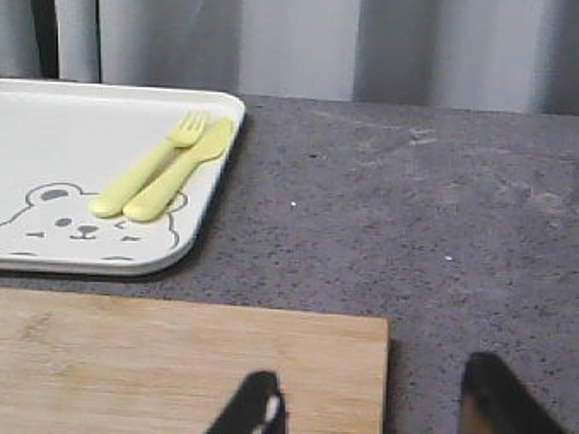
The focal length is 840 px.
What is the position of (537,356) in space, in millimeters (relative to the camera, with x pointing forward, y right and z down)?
(431, 129, 73)

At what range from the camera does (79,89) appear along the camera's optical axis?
0.712 meters

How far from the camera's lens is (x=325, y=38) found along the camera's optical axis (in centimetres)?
73.4

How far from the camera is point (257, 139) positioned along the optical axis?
26.04 inches

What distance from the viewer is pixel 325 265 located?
50.7 cm

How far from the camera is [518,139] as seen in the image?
0.668 metres

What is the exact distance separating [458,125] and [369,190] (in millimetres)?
147

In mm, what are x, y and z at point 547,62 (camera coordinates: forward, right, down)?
(708, 222, -133)

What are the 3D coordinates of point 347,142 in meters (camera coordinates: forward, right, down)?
(0.661, 0.046, -0.059)

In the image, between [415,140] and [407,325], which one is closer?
[407,325]

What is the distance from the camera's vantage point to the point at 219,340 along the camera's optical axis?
418mm

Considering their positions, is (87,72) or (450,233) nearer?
(450,233)

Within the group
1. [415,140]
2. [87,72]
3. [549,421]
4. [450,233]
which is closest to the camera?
[549,421]

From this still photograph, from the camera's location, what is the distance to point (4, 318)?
43.5 centimetres

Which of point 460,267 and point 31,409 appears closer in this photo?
point 31,409

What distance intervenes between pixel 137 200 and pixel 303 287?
0.446ft

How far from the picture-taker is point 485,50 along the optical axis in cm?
71.6

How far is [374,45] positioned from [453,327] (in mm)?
347

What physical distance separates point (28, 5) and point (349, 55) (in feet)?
0.929

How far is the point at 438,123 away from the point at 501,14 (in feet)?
0.358

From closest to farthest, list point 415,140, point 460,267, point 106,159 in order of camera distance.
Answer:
point 460,267 < point 106,159 < point 415,140

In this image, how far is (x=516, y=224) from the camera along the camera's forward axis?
55.1cm

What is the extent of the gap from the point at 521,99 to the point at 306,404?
1.451ft
